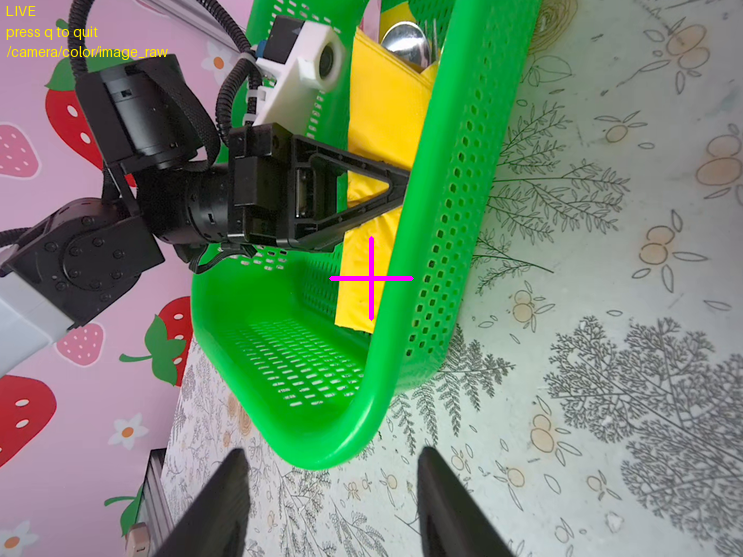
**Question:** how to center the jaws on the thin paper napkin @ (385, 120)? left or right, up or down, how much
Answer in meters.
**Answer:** 0.035 to the right, then 0.063 up

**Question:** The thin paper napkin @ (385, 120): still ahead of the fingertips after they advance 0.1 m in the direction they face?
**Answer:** yep

